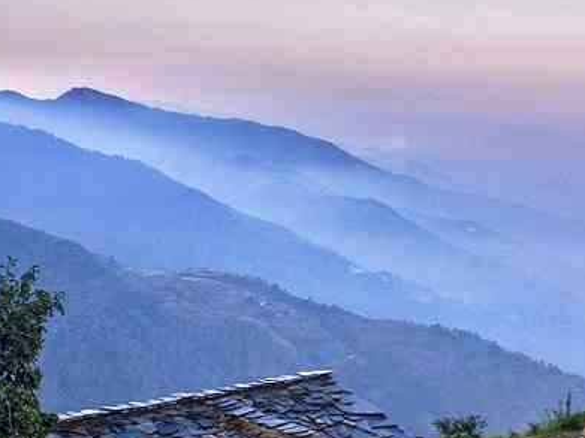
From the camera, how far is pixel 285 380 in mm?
19733

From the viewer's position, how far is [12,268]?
11148 millimetres

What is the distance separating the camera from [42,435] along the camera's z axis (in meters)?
11.0

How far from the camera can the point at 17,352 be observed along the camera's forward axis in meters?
10.8

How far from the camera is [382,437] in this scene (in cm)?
1865

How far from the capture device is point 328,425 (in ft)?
60.3

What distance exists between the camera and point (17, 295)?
10891 mm

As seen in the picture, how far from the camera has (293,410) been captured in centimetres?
1872

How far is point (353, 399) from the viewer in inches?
784
